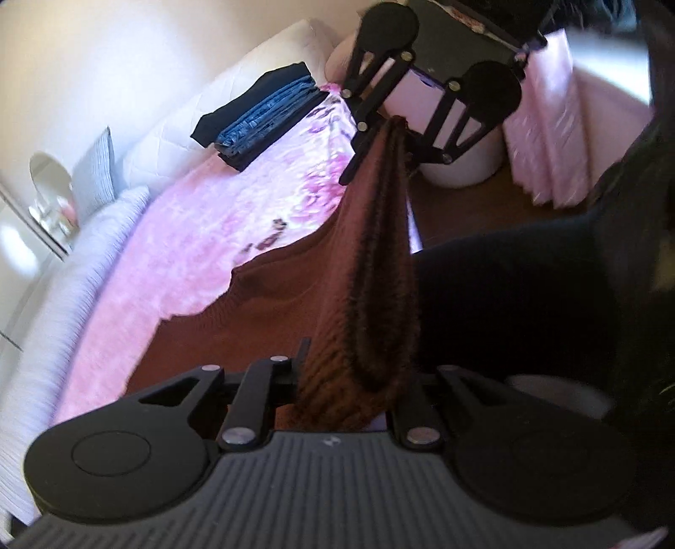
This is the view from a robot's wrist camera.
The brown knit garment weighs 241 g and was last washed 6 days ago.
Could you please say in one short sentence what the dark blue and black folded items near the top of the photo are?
They are a stack of folded clothes.
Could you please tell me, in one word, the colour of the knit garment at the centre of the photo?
Brown
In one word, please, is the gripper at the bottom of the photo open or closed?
Closed
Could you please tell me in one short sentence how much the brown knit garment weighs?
The brown knit garment weighs 241 g.
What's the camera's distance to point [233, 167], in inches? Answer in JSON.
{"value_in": 34.2}
